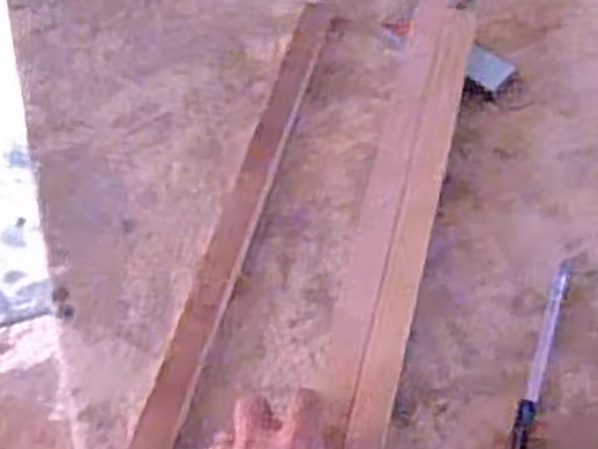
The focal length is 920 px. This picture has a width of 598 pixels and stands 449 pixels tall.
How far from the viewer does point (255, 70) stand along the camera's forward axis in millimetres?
786

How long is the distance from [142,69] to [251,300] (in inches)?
9.87

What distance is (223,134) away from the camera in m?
0.75

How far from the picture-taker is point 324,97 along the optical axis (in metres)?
0.76

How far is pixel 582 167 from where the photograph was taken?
745mm

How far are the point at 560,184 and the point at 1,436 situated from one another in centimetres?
109.6

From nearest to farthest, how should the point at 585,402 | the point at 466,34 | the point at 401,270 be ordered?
the point at 585,402 → the point at 401,270 → the point at 466,34

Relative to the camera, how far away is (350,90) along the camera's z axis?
0.77 metres

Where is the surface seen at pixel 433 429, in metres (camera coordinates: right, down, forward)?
(0.090, 0.137, 0.613)

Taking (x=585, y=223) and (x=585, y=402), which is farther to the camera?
(x=585, y=223)

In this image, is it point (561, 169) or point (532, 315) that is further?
point (561, 169)

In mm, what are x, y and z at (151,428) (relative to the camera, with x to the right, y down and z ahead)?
(-98, 136, 617)

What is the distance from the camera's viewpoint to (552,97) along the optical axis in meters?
0.77

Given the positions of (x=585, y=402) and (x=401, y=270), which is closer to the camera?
(x=585, y=402)

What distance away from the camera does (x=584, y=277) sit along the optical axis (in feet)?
2.24

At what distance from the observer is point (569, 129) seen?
29.96 inches

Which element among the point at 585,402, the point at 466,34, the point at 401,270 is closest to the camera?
the point at 585,402

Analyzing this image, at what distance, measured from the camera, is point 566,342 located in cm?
64.3

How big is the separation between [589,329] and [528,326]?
43 mm

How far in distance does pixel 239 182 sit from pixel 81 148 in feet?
0.45

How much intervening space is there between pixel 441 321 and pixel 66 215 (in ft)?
0.97

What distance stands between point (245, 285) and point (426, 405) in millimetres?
158

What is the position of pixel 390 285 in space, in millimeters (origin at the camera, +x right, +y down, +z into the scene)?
(67, 45, 671)
